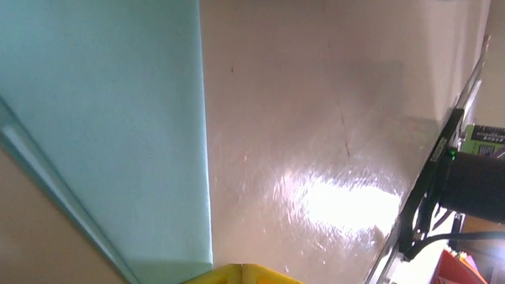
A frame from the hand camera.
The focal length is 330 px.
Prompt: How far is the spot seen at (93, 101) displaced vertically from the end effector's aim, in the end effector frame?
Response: Looks like 2.2 inches up.

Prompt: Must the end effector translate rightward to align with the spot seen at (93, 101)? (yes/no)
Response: No.

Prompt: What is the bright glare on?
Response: The glare is on the shiny, pale tabletop-like surface.

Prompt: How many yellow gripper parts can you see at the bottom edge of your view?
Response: There is one yellow part visible at the bottom edge.

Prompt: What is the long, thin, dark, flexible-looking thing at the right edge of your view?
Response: It looks like a black cable.

